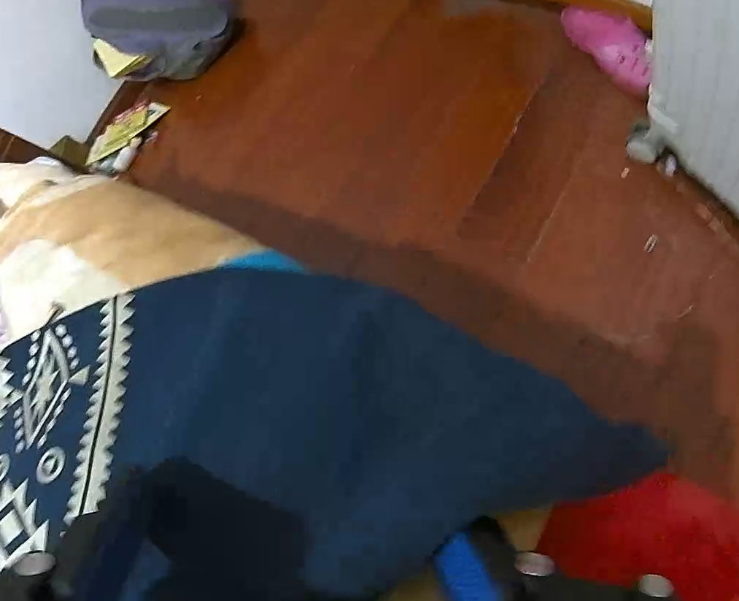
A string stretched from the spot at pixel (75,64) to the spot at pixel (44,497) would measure 151.3 cm.
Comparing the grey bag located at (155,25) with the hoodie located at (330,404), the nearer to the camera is the hoodie.
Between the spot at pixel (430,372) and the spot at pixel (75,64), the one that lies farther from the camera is the spot at pixel (75,64).
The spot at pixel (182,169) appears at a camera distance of 102.7 cm.
